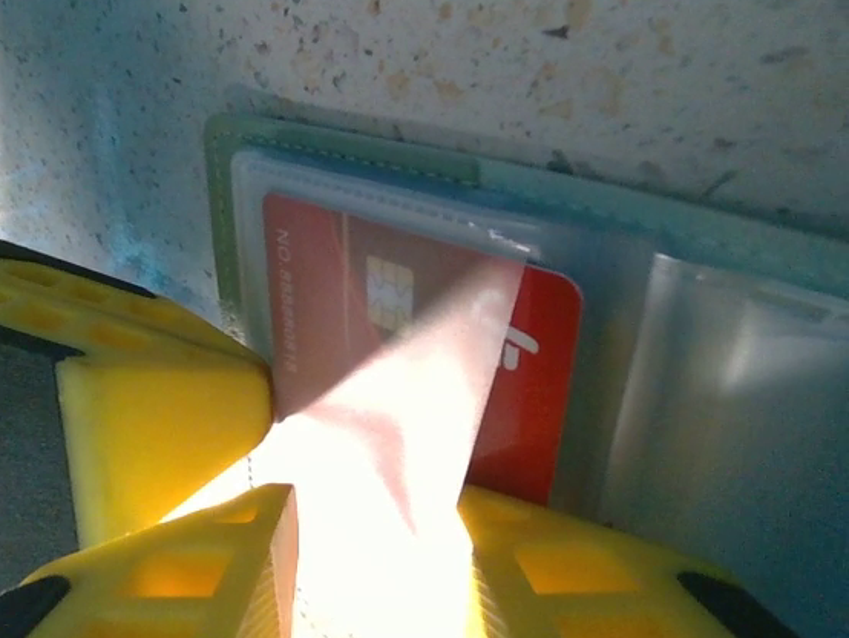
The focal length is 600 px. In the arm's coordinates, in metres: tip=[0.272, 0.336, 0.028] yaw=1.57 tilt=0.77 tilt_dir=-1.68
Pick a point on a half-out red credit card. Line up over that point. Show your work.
Half-out red credit card: pixel (353, 279)
Going straight down, the gripper lands at: (402, 488)
Offset right in the image ≈ -0.008 m
Offset up in the image ≈ 0.035 m
Image right, in the arm's axes = (cos(yaw), sin(yaw)) = (cos(1.57), sin(1.57)) = (0.001, 1.000)
Image up, in the arm's axes = (-sin(yaw), cos(yaw)) = (-1.000, 0.001)
Move = offset right × image right + offset up × image up = -0.008 × (0.001, 1.000) + 0.035 × (-1.000, 0.001) = (-0.035, -0.008) m
New position = tip + move = (0.272, 0.336) + (-0.035, -0.008) = (0.237, 0.328) m
Length of the move = √((-0.035)² + (-0.008)²) = 0.036 m
Lined up before the move (within 0.02 m)? 0.036 ≥ 0.02, so no
